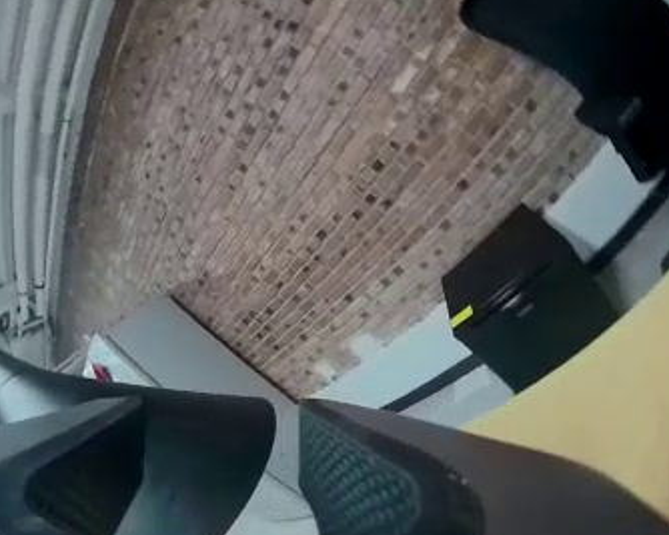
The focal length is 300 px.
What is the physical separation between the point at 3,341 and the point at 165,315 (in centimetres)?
235.8

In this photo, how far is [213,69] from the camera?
109.3cm

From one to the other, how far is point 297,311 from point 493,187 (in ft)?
3.44

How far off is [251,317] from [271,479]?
35.00 inches

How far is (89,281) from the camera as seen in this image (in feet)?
6.16

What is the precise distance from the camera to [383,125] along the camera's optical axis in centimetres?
113.1

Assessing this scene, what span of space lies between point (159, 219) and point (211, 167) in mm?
499

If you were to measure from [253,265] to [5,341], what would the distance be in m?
2.97

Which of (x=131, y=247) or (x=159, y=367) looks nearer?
(x=159, y=367)

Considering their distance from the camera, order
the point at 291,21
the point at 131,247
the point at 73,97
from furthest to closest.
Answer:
the point at 131,247 → the point at 73,97 → the point at 291,21

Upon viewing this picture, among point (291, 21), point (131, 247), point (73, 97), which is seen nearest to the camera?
point (291, 21)

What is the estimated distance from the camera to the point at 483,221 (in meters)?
1.23

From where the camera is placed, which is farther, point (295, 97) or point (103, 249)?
point (103, 249)

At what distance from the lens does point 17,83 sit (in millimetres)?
885

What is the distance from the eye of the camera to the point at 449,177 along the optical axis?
46.44 inches

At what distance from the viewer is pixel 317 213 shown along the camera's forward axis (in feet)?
4.35

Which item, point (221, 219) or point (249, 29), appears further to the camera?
point (221, 219)

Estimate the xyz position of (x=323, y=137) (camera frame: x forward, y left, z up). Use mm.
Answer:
(1180, 24, 522)

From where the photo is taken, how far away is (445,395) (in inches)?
59.00

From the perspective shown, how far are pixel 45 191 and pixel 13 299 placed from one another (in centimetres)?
141.9

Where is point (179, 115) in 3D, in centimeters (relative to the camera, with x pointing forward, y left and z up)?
(120.3, 70.0, 74.9)

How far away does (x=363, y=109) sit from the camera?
111.3 cm

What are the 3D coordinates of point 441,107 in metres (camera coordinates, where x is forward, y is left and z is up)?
(1.072, -0.421, 0.568)
